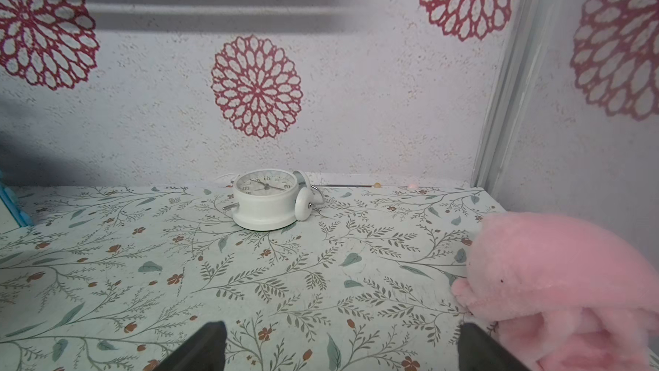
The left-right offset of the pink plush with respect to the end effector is sixteen centimetres to the right.
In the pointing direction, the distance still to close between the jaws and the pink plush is six centimetres.
